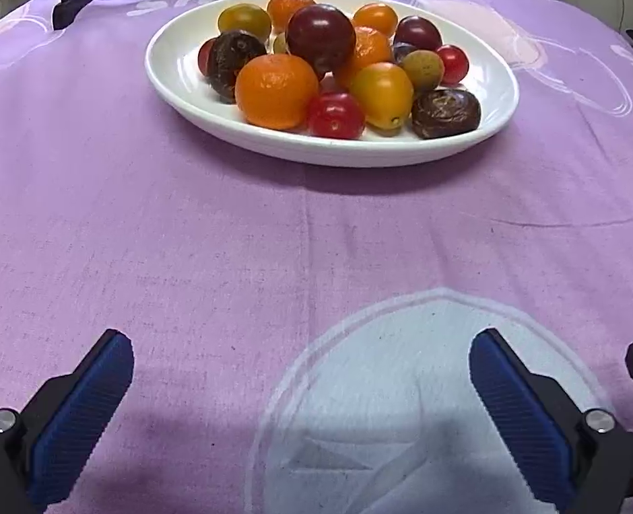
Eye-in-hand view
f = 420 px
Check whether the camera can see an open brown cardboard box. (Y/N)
N
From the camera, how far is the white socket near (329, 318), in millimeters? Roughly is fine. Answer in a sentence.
I don't see the white socket anywhere in the frame.
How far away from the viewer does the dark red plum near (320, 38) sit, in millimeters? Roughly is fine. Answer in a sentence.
From the lens, the dark red plum near (320, 38) is about 208 millimeters away.
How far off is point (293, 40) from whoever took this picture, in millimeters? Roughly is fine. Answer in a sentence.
In this image, the depth of point (293, 40) is roughly 212 millimeters.
